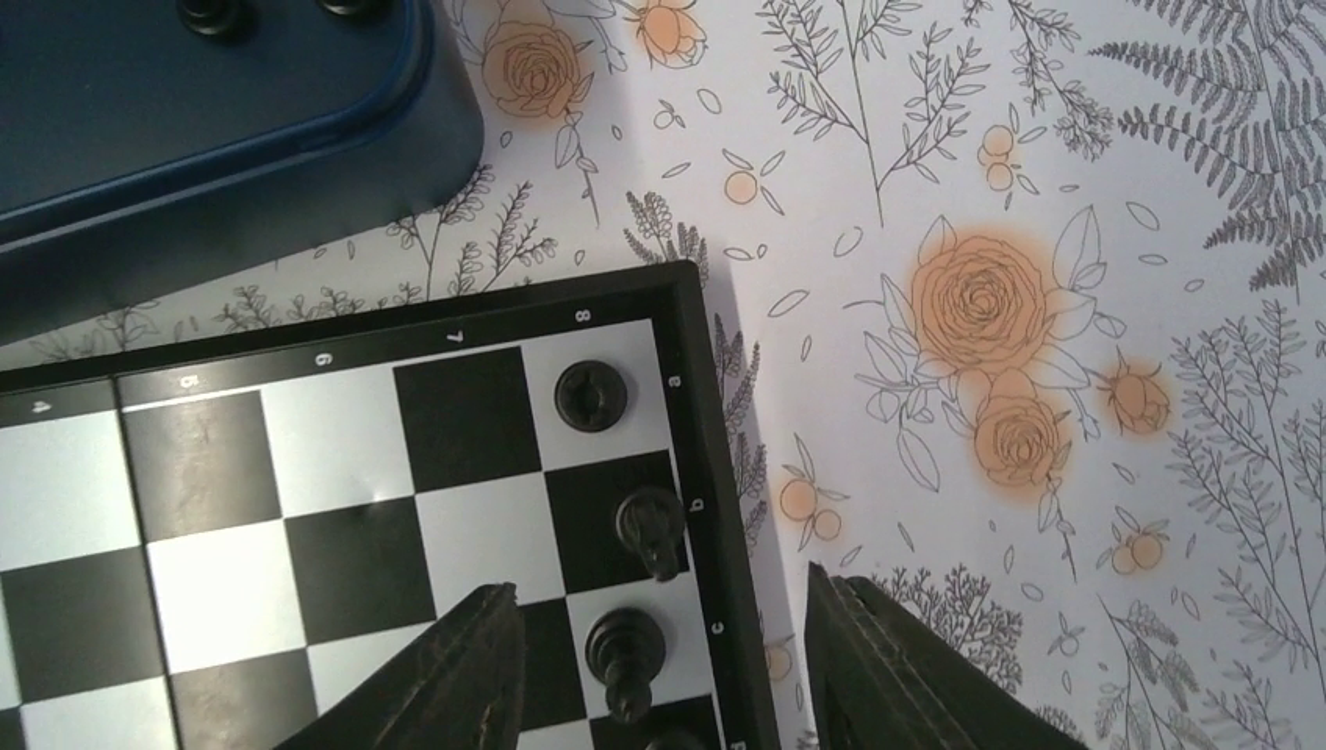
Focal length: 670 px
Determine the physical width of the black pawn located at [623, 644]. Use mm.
18 millimetres
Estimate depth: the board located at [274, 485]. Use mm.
160 millimetres
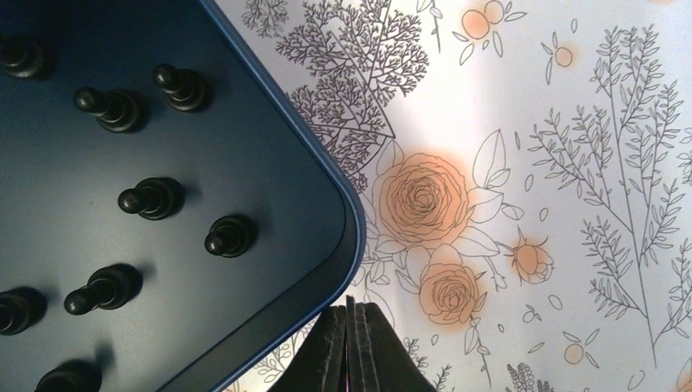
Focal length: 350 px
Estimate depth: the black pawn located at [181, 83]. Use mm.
118 millimetres
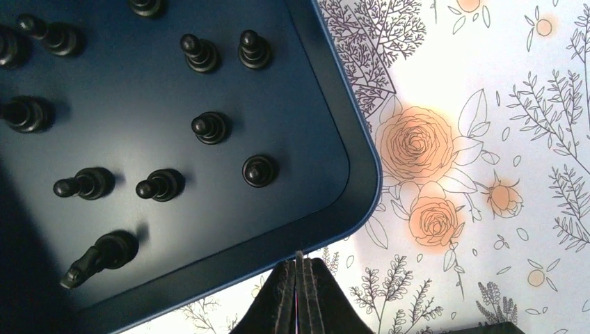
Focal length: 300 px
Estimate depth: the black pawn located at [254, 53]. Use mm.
140 millimetres
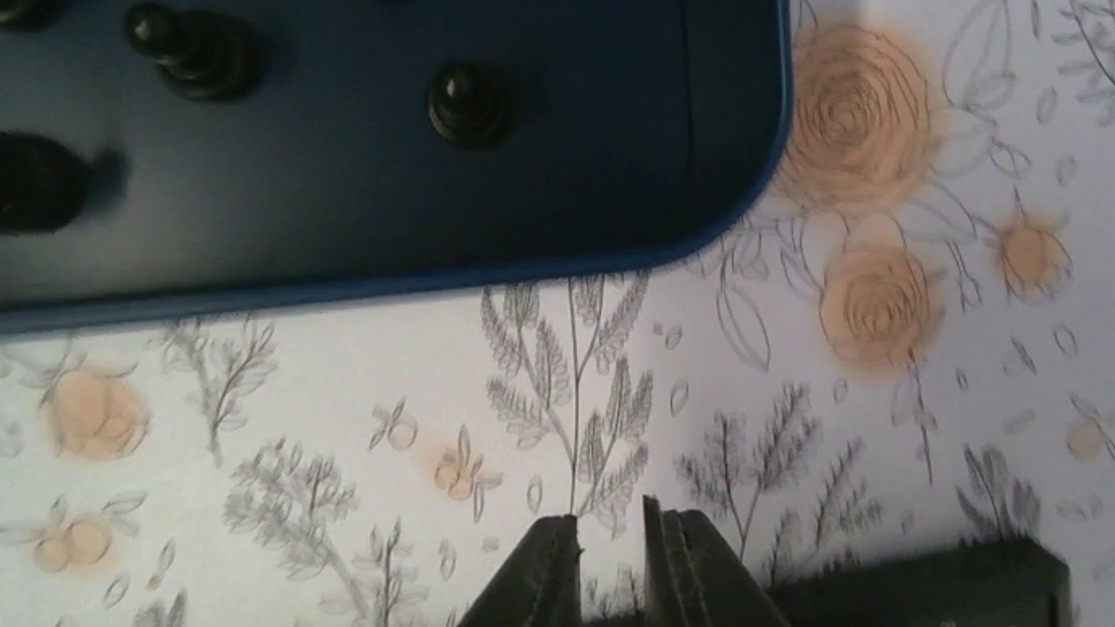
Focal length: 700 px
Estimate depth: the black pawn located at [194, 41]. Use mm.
116 millimetres
